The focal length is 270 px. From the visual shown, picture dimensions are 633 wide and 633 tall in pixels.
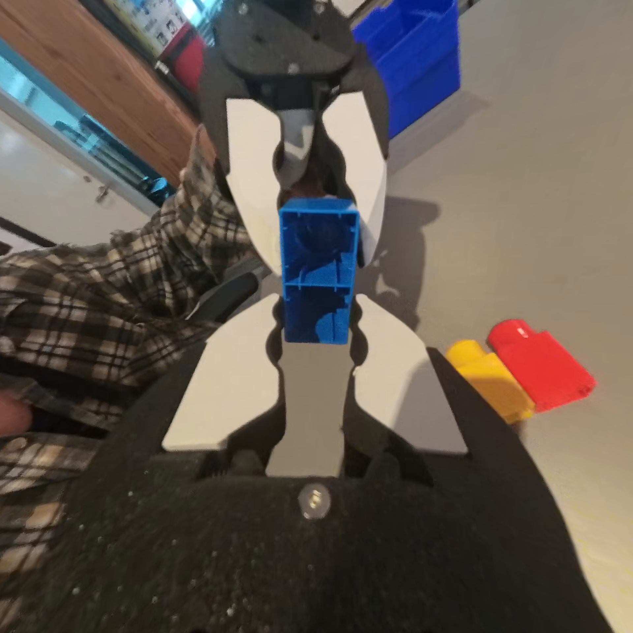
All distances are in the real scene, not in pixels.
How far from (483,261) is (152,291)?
1.359ft

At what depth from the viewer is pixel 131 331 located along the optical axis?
357 millimetres

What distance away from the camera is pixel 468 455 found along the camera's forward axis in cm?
6.1

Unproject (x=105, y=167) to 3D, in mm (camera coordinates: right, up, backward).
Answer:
(-1478, 1043, -1856)

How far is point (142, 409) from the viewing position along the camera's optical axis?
0.228 feet

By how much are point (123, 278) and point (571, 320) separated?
0.479m

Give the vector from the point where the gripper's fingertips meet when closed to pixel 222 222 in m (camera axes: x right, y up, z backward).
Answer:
(-0.109, 0.100, -0.163)

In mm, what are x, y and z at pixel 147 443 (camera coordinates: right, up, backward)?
(-39, -30, -62)

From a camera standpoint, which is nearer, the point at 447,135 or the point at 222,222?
the point at 222,222

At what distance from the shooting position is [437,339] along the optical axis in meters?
0.239

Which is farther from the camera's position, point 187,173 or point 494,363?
point 187,173

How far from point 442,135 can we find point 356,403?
0.426 m

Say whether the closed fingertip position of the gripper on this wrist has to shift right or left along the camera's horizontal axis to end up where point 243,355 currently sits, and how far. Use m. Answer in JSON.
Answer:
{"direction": "left", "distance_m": 0.024}

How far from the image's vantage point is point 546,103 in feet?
0.949

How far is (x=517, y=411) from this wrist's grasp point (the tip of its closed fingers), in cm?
13.9

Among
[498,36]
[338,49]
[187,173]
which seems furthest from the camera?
[498,36]

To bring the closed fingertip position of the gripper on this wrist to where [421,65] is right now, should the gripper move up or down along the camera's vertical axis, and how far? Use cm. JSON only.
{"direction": "up", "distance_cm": 32.1}

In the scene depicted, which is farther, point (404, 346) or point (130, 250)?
point (130, 250)

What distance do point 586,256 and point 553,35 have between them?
13.38 inches

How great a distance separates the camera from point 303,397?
292 mm

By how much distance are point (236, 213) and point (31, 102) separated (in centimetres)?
424.1

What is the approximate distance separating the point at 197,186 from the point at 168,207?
10.3 cm

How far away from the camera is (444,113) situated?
1.243ft

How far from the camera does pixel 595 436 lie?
15.9 centimetres

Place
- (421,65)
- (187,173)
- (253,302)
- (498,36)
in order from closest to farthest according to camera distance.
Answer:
(187,173), (421,65), (498,36), (253,302)

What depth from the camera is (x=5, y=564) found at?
0.209m

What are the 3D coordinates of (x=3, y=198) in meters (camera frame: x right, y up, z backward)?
(-1.690, 0.637, -1.435)
